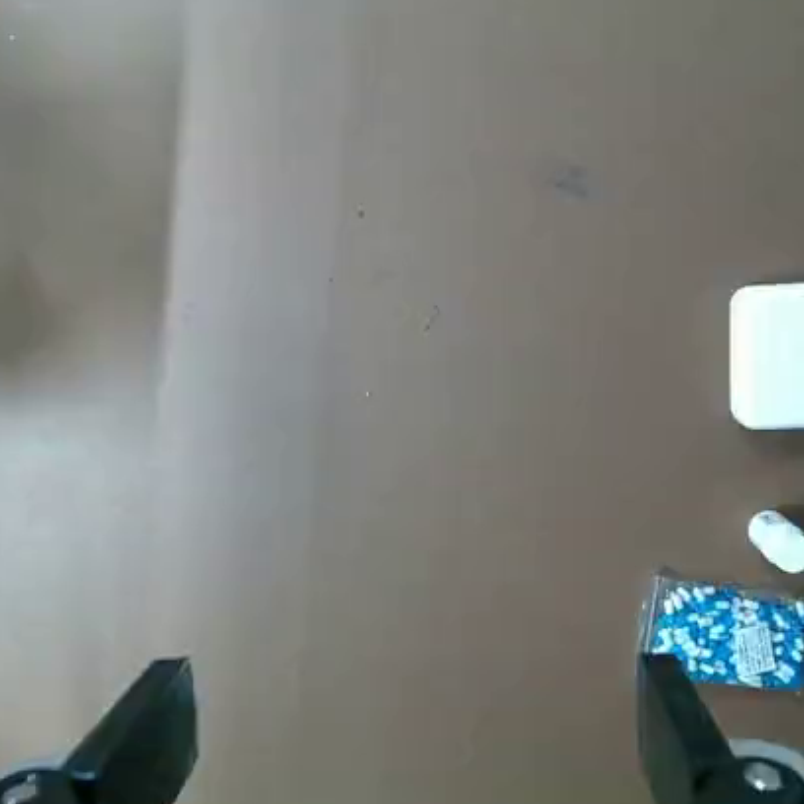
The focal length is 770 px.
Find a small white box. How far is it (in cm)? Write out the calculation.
Pixel: (783, 324)
Opposite edges: (784, 284), (784, 428)
Apparent size = 428 - 284 = 144 px
Real size ≈ 10.7 cm
Depth = focal length × real size / apparent size = 770 × 10.7 / 144 = 57.2 cm
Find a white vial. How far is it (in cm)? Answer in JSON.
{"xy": [773, 535], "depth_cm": 58.2}
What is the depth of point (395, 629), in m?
0.64
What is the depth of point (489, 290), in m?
0.60
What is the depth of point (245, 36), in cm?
57.5
